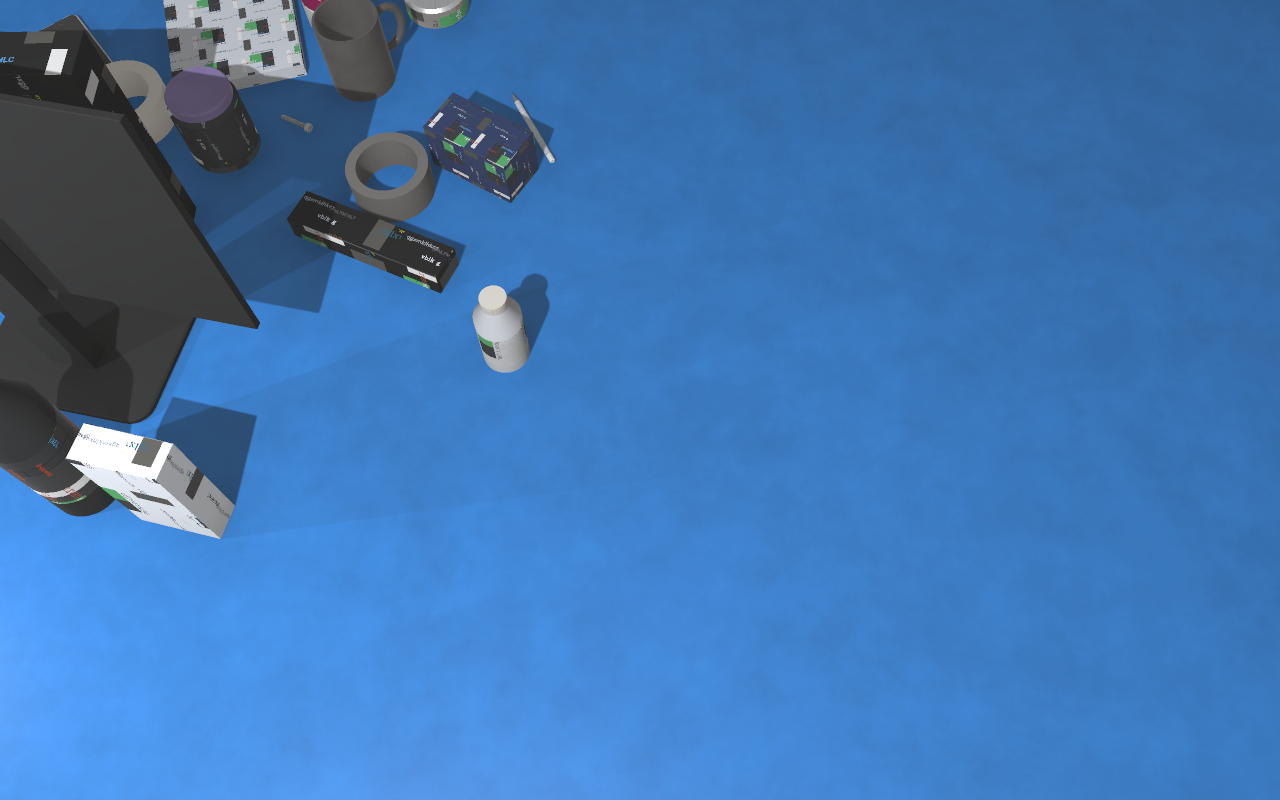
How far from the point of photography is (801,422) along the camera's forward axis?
1227 millimetres

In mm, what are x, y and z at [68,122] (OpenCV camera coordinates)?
(-446, -217, 853)

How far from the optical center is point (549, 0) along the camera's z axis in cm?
151.2

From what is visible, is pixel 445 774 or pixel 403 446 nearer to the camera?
pixel 445 774

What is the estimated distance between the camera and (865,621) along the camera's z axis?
44.41 inches

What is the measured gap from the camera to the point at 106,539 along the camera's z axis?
1.178 m

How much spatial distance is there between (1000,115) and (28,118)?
3.633ft

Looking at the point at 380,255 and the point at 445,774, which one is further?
the point at 380,255

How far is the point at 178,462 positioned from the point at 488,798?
1.450 feet

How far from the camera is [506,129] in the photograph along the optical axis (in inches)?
52.03

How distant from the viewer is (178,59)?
56.99 inches

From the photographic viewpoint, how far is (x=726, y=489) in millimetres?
1194

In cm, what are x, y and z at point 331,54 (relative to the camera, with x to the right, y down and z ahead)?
(-38.6, -43.2, 136.6)

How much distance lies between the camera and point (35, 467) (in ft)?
3.520

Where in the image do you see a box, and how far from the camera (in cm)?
[373, 241], 129.8 cm

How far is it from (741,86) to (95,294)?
821 millimetres

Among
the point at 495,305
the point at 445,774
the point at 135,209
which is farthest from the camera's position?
the point at 495,305

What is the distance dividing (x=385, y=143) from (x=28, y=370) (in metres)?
0.490
